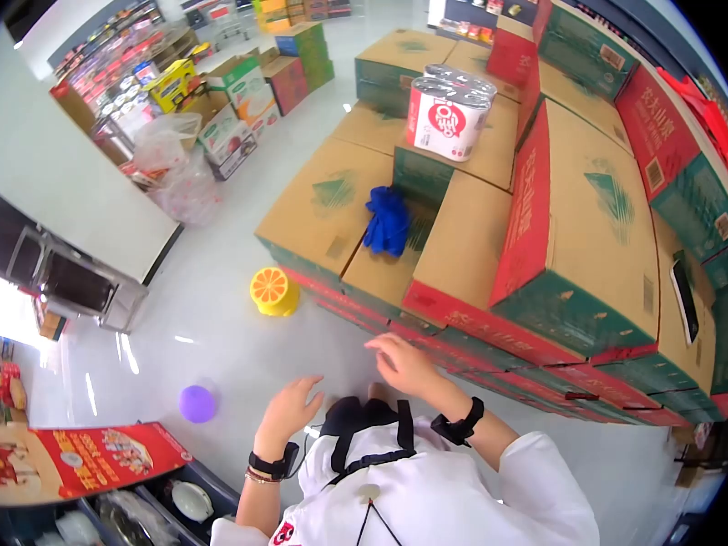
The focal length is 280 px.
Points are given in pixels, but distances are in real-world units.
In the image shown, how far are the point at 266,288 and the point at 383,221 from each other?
36.82 inches

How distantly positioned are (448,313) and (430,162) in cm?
32.0

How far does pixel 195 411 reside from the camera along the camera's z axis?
121.5 centimetres

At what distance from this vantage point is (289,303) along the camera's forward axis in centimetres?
141.2

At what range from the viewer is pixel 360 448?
1.498 ft

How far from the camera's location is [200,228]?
1.701 m

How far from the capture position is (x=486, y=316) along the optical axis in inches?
17.87

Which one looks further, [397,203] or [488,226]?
[397,203]

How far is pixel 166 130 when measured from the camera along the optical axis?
4.280 ft

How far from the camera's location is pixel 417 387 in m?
0.429

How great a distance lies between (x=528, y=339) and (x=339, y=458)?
1.367 ft

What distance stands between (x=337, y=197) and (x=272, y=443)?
0.586 metres

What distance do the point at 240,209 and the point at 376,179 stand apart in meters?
1.557

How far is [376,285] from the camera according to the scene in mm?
637

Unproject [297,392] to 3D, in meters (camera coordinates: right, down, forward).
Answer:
(-0.113, 0.208, 0.447)

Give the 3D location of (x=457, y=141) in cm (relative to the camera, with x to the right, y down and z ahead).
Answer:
(18.7, -25.7, 48.7)

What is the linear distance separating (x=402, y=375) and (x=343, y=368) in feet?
3.080

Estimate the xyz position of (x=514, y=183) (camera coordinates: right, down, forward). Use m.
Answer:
(0.316, -0.187, 0.504)

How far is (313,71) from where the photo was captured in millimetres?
1985
